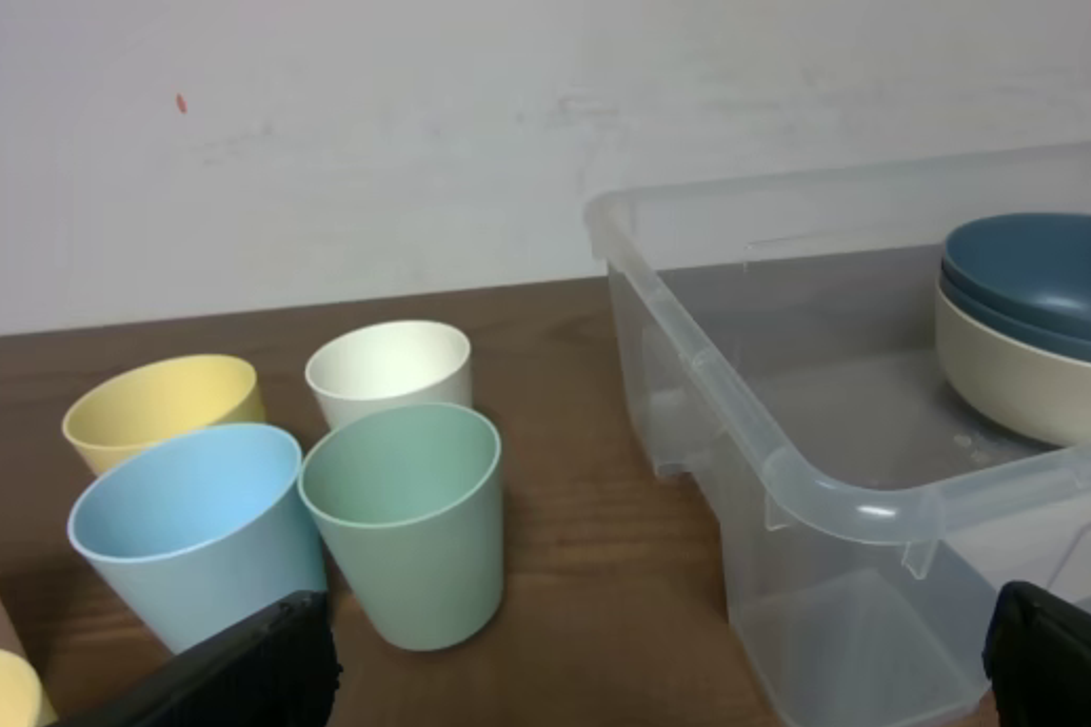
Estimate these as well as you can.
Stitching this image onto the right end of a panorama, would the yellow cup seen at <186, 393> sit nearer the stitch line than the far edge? yes
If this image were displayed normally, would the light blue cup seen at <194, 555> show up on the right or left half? left
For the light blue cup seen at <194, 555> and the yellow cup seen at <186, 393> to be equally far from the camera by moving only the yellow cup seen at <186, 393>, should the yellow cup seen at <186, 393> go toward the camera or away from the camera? toward the camera
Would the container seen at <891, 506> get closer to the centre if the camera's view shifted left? no
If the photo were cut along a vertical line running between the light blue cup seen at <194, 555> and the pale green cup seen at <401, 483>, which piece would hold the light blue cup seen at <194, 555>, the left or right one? left
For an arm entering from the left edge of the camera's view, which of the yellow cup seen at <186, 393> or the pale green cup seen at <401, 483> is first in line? the yellow cup
